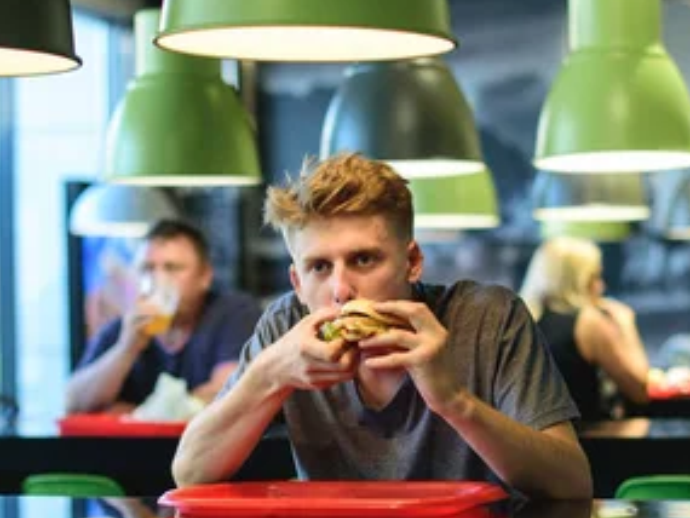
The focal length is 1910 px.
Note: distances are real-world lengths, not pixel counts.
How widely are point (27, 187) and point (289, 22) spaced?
9104mm

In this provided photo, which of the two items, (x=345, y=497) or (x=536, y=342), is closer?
(x=345, y=497)

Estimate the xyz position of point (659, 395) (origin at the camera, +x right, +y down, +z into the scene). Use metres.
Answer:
(1.25, 0.54, 7.63)

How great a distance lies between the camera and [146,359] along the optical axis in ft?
20.3

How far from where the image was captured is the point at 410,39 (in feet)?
11.0

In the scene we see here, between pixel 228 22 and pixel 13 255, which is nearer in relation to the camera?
pixel 228 22

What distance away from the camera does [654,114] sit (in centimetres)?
565

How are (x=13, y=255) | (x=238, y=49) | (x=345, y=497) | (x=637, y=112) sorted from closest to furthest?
(x=345, y=497), (x=238, y=49), (x=637, y=112), (x=13, y=255)

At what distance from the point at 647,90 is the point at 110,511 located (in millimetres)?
3139

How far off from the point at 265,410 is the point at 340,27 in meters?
0.66

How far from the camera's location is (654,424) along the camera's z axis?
5.46 meters

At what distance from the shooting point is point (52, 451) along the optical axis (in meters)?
5.35

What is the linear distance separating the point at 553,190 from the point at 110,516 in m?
5.87

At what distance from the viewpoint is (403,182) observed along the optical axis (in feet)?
11.5

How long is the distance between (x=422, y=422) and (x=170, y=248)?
2.77 m

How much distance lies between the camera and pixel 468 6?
12874 mm

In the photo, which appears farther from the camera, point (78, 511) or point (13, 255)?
point (13, 255)

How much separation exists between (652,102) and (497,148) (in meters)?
7.21

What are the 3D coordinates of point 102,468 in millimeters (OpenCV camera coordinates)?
(-675, 584, 5312)

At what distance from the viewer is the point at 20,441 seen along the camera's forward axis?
536 cm

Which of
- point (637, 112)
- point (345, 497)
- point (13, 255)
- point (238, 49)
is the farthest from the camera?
point (13, 255)

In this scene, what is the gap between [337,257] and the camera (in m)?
3.41

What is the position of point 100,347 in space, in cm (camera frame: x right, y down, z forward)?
(-82, 30, 639)
